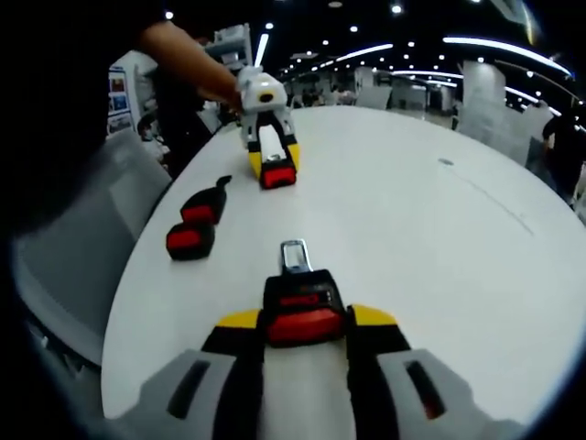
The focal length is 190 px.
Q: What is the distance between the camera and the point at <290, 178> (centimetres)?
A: 27.0
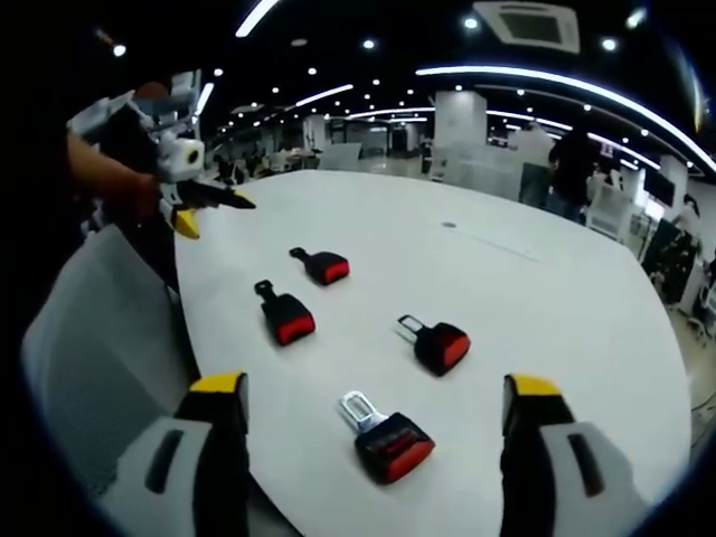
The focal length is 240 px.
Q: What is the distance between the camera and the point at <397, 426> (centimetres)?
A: 14.8
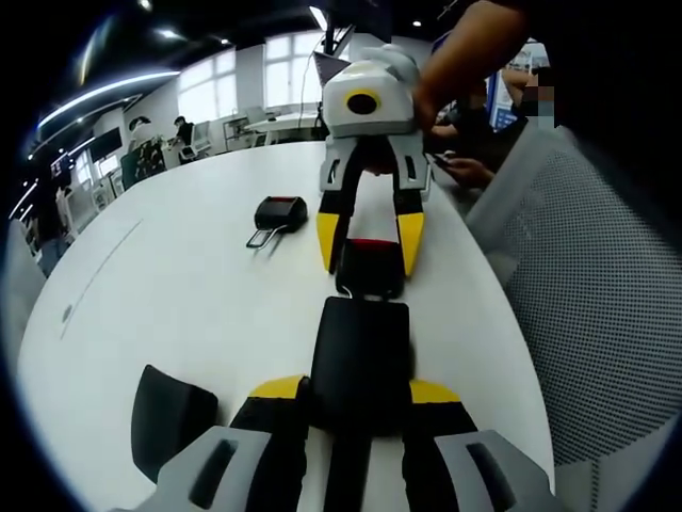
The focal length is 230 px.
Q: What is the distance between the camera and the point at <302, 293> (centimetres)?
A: 16.6
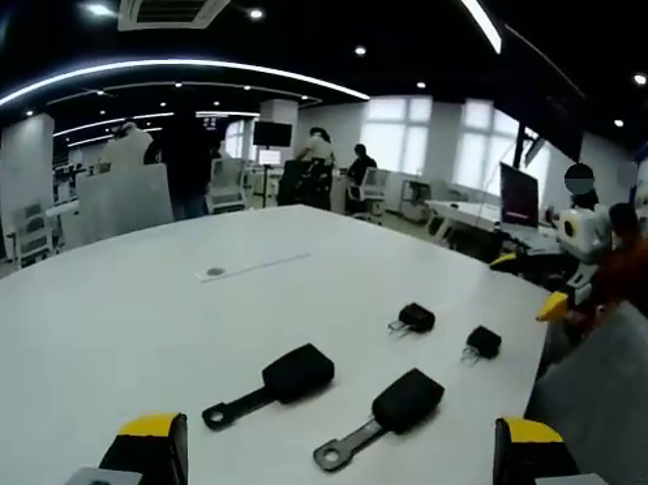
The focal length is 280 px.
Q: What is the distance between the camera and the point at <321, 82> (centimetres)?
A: 465.6
